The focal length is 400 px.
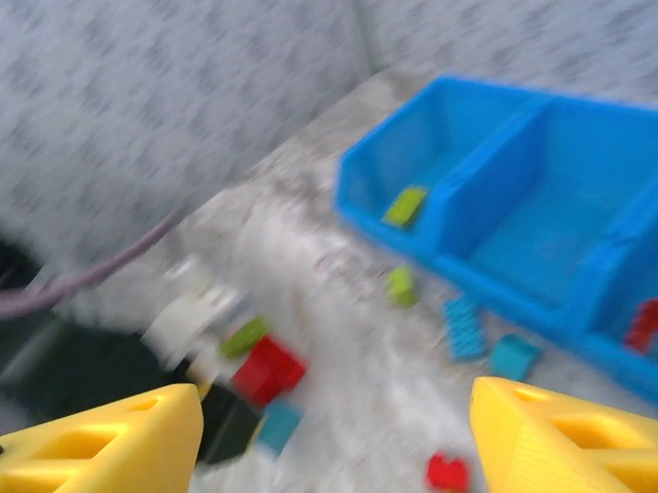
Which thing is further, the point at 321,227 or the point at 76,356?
the point at 321,227

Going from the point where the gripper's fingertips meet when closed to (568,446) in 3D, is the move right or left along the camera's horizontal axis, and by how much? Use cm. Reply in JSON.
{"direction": "right", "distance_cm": 3.5}

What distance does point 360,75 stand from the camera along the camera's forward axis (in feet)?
3.024

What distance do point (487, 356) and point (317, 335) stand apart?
18.7 centimetres

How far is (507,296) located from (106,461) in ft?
1.186

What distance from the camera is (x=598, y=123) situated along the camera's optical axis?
1.393 ft

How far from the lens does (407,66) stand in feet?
2.760

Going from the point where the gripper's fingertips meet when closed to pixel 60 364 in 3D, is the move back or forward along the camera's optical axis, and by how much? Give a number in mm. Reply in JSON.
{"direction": "forward", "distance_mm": 80}

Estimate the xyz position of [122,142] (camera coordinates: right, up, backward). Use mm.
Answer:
(-344, 174, -661)

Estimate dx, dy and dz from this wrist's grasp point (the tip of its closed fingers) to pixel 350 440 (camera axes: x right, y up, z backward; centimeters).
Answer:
(1.8, -14.9, -28.7)

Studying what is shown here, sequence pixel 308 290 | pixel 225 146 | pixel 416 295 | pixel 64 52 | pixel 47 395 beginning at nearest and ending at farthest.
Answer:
pixel 47 395 < pixel 416 295 < pixel 308 290 < pixel 64 52 < pixel 225 146

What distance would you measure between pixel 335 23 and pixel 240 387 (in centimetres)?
73.8

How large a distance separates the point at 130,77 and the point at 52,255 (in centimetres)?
32.0

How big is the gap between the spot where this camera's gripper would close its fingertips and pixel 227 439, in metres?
0.241

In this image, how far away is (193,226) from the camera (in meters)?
0.696

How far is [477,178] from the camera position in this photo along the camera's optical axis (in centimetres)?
41.4

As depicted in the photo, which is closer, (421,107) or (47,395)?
(47,395)

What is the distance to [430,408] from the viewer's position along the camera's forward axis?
376 millimetres

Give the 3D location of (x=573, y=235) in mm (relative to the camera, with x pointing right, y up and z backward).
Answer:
(270, 13, -444)

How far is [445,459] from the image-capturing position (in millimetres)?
322

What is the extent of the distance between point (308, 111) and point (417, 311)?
0.579 m

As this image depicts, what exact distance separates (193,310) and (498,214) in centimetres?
36.0

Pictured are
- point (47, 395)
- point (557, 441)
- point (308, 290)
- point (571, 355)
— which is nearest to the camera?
point (557, 441)

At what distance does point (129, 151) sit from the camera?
26.49 inches

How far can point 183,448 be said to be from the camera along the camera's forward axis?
84mm

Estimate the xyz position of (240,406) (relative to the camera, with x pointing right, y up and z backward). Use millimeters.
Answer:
(-67, -119, -298)

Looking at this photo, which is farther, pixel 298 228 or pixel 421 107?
pixel 298 228
